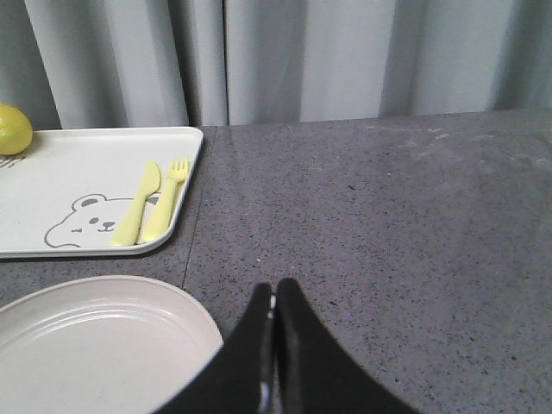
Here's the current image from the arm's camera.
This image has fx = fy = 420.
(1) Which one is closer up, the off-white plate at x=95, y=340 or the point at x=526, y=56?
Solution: the off-white plate at x=95, y=340
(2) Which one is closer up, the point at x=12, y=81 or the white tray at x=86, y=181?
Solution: the white tray at x=86, y=181
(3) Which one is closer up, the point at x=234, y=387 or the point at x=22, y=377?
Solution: the point at x=234, y=387
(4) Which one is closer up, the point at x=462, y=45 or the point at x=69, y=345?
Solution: the point at x=69, y=345
